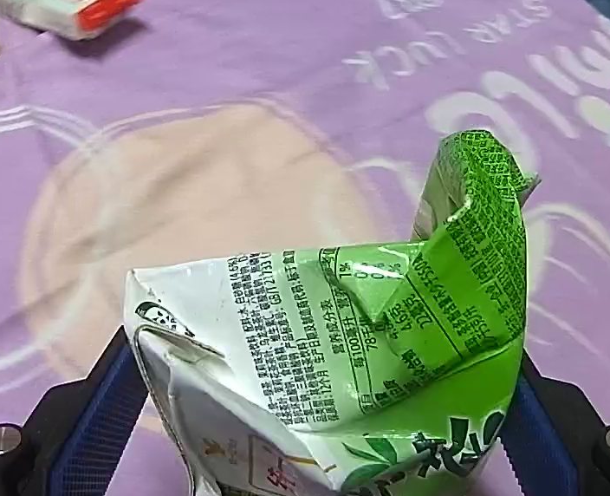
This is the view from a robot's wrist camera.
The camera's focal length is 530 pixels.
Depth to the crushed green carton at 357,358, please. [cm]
9.4 cm

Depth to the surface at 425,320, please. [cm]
8.9 cm

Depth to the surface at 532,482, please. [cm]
8.2 cm

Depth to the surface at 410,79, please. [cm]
29.0 cm

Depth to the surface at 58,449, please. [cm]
7.4 cm

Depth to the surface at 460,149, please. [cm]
9.6 cm

